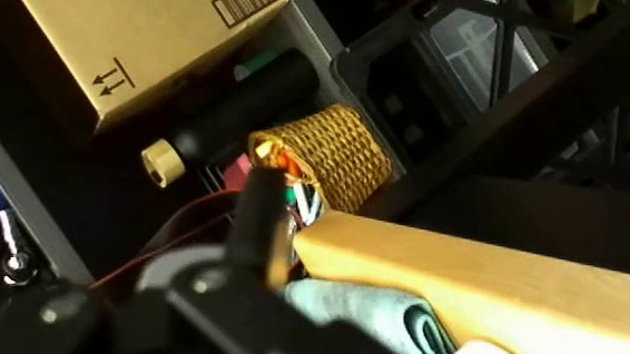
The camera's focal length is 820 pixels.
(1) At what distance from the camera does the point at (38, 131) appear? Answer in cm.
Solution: The depth is 97.3 cm.
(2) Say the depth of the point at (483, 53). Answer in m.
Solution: 0.926 m from the camera.
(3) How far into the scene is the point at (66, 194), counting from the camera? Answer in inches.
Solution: About 36.7 in from the camera.
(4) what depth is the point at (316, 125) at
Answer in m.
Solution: 0.976 m, roughly.
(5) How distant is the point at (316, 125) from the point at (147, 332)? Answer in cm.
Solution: My estimate is 86.7 cm.
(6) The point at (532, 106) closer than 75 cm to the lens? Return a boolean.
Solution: true
